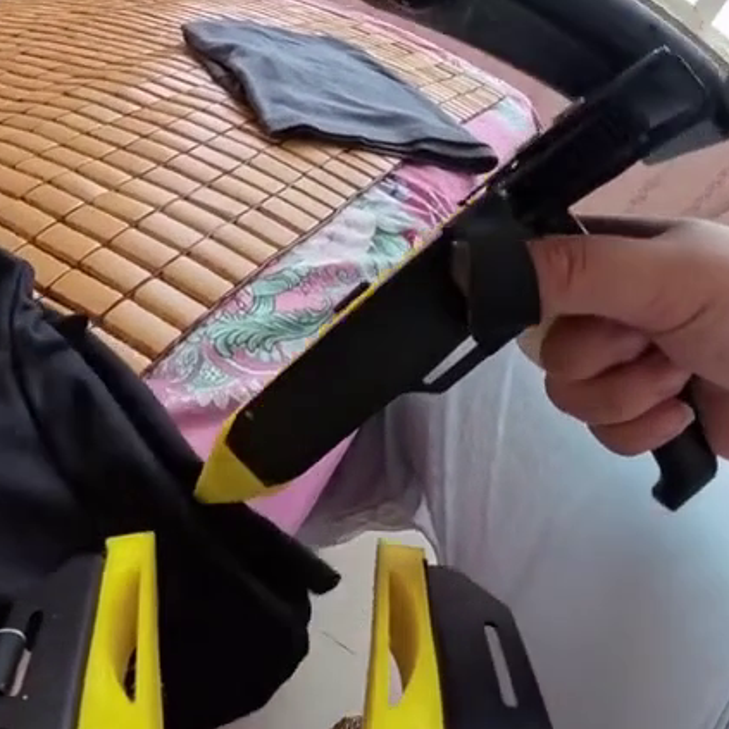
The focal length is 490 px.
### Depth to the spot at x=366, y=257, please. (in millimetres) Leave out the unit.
419

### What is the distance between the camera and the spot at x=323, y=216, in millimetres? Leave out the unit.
426

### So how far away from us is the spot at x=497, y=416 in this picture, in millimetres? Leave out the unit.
311

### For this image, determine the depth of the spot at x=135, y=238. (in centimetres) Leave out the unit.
33.2

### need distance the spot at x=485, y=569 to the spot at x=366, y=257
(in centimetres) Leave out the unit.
26.6

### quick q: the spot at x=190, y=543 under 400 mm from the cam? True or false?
true

